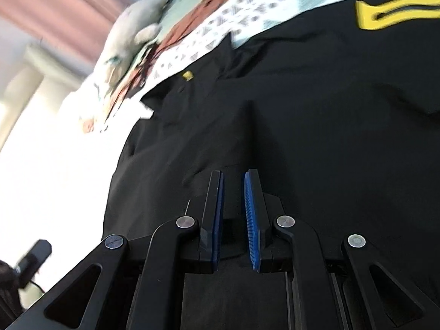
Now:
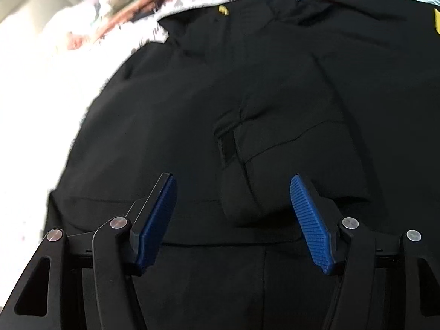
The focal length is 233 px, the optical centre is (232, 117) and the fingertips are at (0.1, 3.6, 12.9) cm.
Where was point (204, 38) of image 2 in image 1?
[176, 108]
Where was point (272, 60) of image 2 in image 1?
[219, 117]
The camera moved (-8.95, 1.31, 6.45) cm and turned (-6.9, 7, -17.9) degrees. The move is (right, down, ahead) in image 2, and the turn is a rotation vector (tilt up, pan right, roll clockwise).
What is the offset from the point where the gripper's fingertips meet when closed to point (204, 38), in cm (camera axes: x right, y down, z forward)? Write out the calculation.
Same point in image 1: (176, 108)
Lens distortion: small
With the camera's turn undone = (176, 108) rotated by (6.9, -7, 17.9) degrees = (154, 57)
Disparity in x = 154 - 204 = -50 px
Pixels from centre = 154 - 232 = -78 px
Depth = (focal length · move right - pixels from centre · move ahead) / disparity = (233 · (-8.95) - (-78) · 6.45) / (-50) = (-2085.35 - (-503.1)) / (-50) = -1582.25 / (-50) = 31.6 cm
Right of the camera ≈ -4.0 cm
Down from the camera ≈ -11.2 cm
Offset = (right, down, depth) - fingertips = (-4.0, -11.2, 31.6) - (0.1, 3.6, 12.9) = (-4.1, -14.8, 18.7) cm
If I closed now, would that point be between the fingertips? no
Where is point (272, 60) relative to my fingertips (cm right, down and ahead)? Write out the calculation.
Same point in image 1: (219, 117)
Lens distortion: small
With the camera's turn undone = (219, 117) rotated by (6.9, -7, 17.9) degrees = (195, 80)
Disparity in x = 195 - 272 = -77 px
Pixels from centre = 195 - 232 = -37 px
Depth = (focal length · move right - pixels from centre · move ahead) / disparity = (233 · (-8.95) - (-37) · 6.45) / (-77) = (-2085.35 - (-238.65)) / (-77) = -1846.7 / (-77) = 24.0 cm
Right of the camera ≈ 4.2 cm
Down from the camera ≈ -6.1 cm
Offset = (right, down, depth) - fingertips = (4.2, -6.1, 24.0) - (0.1, 3.6, 12.9) = (4.1, -9.7, 11.1) cm
If I closed now, would that point be between the fingertips? no
